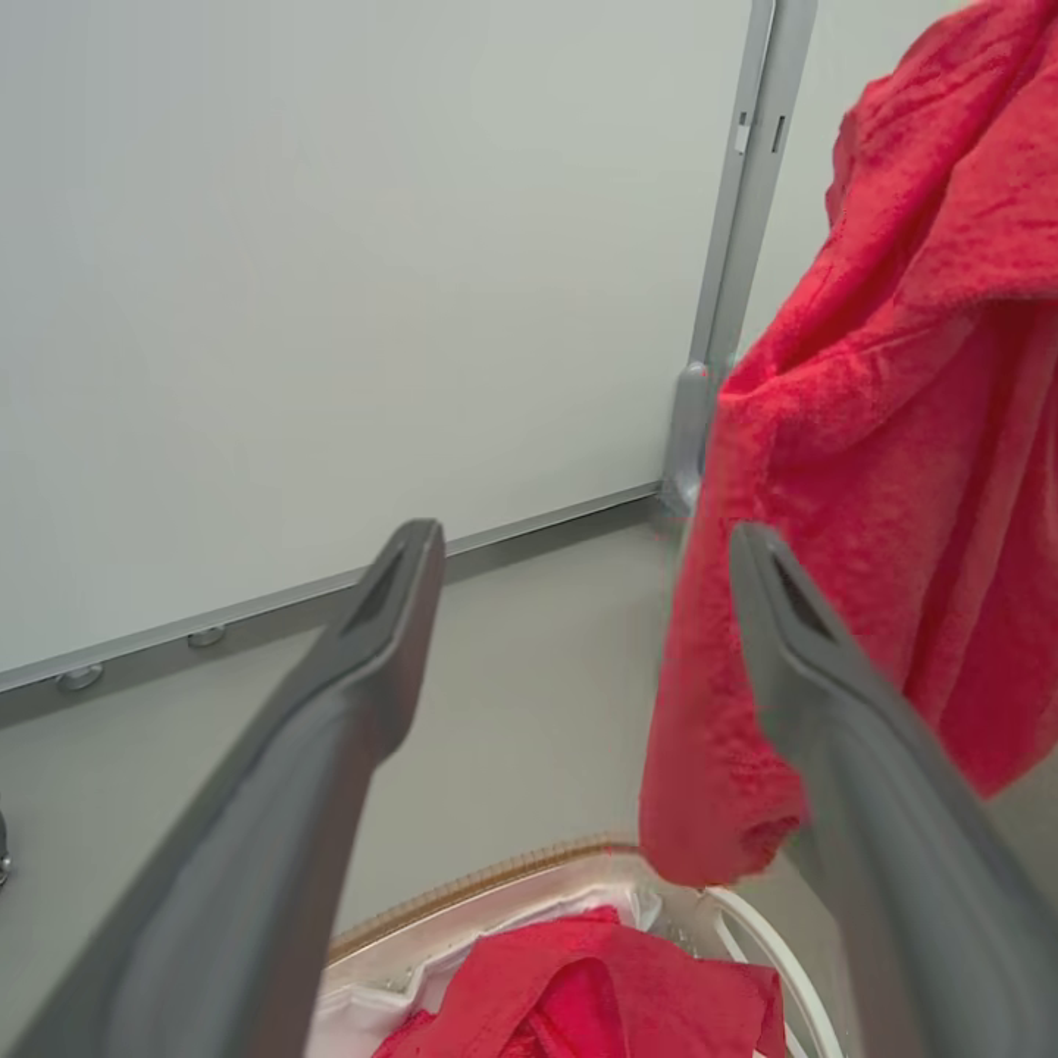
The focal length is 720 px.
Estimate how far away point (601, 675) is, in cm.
73.7
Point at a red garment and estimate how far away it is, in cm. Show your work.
Position in the image: (573, 986)
Edges: (450, 983), (778, 983)
Size in the image = 778 - 450 = 328 px
Actual size ~ 17.7 cm
Distance from the camera = focal length * actual size / size in the image = 720 * 17.7 / 328 = 38.9 cm
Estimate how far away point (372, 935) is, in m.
0.383
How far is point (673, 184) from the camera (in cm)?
69.7
